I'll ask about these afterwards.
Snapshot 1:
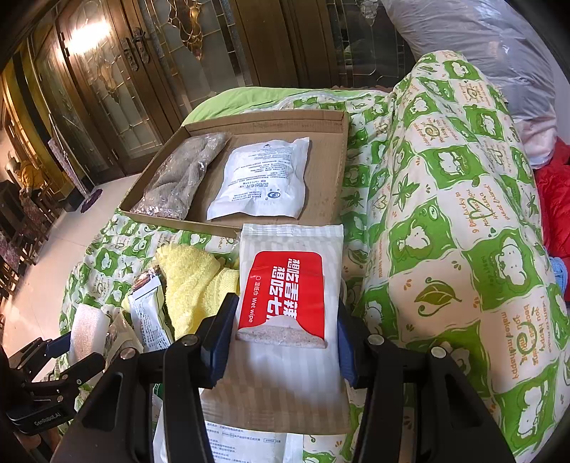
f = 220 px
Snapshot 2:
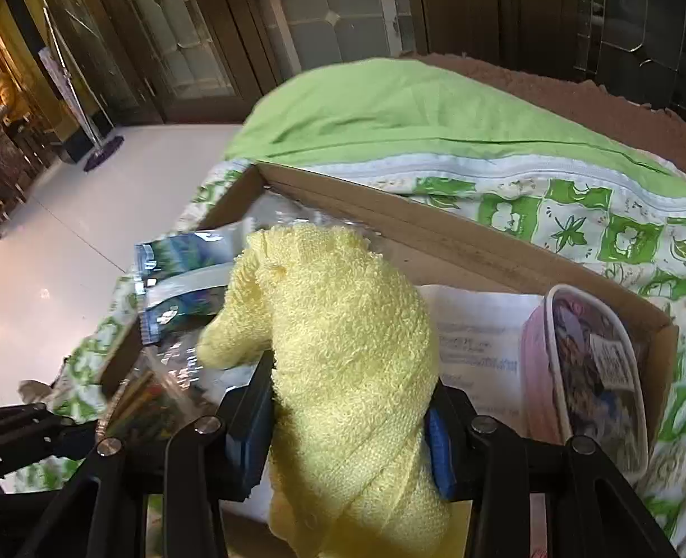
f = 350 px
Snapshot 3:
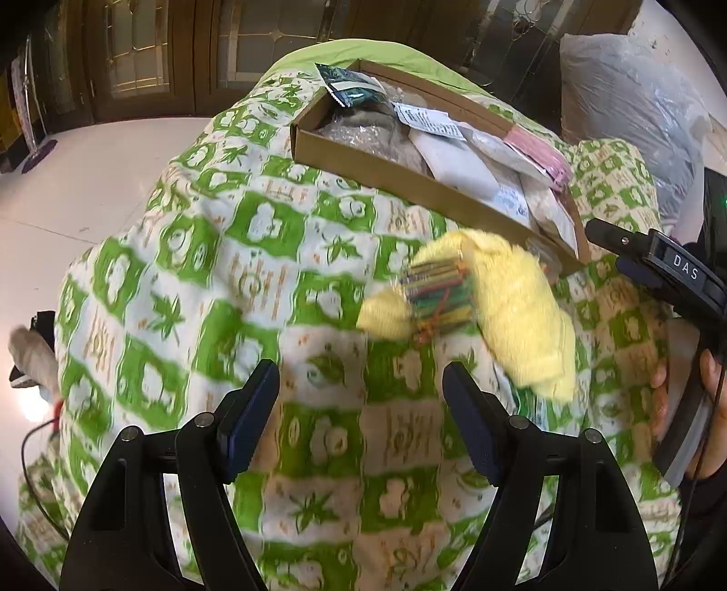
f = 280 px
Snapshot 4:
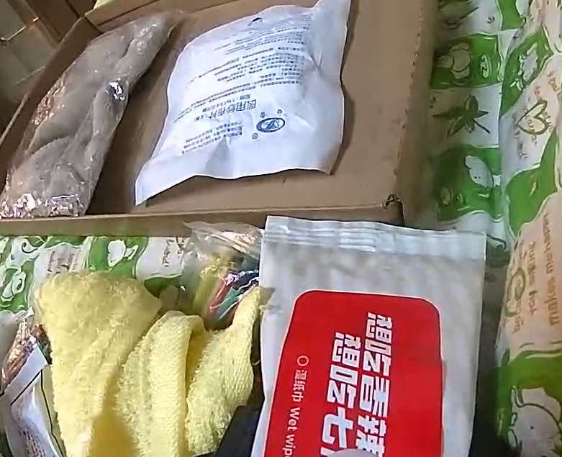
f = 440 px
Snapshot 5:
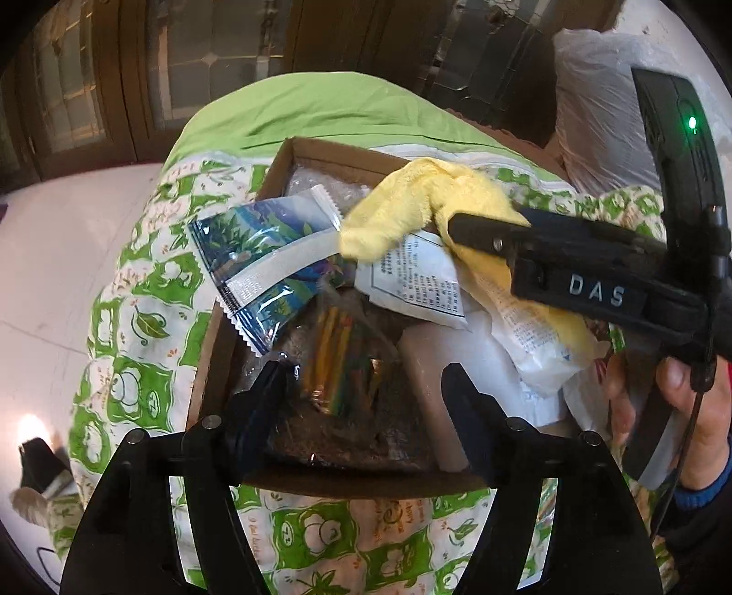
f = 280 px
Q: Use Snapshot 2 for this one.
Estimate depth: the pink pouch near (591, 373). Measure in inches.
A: 4.4 inches
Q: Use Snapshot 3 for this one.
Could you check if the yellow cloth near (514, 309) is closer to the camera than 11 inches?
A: yep
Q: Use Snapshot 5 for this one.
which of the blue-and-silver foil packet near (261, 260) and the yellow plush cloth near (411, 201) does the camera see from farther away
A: the yellow plush cloth
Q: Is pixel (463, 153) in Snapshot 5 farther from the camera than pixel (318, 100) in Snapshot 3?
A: yep
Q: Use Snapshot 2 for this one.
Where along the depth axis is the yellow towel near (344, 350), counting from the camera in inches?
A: 3.3 inches
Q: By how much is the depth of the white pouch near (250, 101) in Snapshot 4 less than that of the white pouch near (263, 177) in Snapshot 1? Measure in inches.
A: 1.3 inches
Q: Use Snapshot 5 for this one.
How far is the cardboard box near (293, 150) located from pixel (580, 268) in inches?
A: 7.2 inches
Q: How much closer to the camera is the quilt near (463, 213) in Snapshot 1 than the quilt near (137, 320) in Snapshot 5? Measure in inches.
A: 1.0 inches
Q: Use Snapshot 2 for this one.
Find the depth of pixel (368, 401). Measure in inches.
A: 3.2 inches
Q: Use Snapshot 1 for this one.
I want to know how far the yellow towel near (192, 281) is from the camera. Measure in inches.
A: 6.3 inches
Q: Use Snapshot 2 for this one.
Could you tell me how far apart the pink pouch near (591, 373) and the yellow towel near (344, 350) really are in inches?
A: 4.2 inches
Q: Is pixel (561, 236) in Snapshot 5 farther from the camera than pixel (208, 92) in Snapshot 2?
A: nope
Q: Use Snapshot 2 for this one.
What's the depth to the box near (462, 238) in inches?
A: 7.2 inches
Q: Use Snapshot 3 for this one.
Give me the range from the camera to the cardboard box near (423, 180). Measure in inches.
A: 7.5 inches
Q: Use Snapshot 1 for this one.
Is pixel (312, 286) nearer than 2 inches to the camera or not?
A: nope
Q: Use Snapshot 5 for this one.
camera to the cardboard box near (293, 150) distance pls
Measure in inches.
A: 6.9 inches
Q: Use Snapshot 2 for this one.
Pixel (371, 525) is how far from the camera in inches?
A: 2.9 inches
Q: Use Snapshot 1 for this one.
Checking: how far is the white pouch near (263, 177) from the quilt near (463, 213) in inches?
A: 7.8 inches
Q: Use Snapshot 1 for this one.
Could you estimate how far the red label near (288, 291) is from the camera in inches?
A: 3.9 inches
